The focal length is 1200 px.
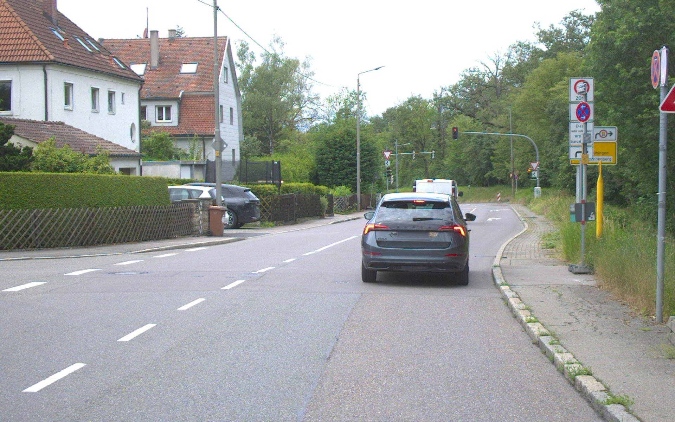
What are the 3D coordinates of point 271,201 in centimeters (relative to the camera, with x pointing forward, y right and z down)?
(4791, -255, -21)

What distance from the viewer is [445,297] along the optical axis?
17.2 meters

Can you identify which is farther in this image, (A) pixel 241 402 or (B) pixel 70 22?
(B) pixel 70 22

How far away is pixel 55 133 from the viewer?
42386mm

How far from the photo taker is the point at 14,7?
177ft

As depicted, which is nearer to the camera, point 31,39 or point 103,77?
point 31,39

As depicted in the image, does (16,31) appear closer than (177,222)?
No

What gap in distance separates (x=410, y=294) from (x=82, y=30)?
46.7 metres

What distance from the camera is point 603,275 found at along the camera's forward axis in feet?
64.3

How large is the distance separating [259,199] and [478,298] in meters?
28.1

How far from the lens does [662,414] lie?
7911 millimetres

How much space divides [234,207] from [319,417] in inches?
1148

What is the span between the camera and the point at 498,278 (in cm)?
2088

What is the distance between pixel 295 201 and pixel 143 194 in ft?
60.8

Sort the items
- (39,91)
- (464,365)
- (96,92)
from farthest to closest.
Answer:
(96,92) → (39,91) → (464,365)

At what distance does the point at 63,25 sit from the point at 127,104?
5.30 m

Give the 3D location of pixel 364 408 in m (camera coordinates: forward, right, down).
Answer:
(8.51, 0.21, 1.42)

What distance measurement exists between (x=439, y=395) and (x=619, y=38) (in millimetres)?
37291

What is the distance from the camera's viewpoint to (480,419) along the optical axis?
8.13 m

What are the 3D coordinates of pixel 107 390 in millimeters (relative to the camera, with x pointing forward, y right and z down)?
(9055, -1715, 1369)

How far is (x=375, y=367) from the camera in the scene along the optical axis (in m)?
10.5

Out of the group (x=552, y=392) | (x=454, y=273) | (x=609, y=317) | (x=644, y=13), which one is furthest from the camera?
(x=644, y=13)

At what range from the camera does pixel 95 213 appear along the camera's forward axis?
2952cm
